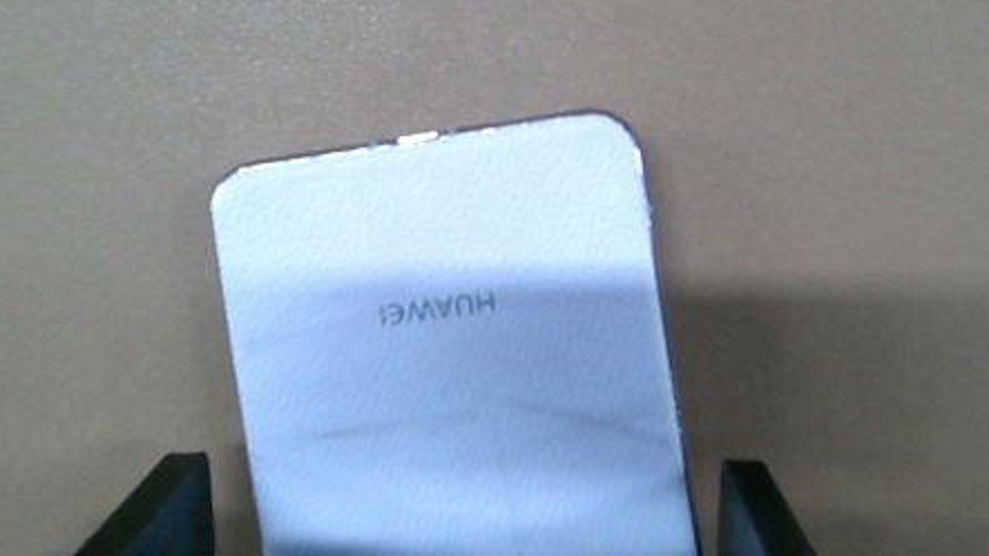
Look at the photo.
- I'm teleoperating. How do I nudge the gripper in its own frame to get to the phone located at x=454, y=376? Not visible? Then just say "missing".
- left: 0.2 cm, up: 2.9 cm, back: 2.2 cm
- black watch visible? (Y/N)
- N
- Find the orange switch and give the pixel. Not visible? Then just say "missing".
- missing
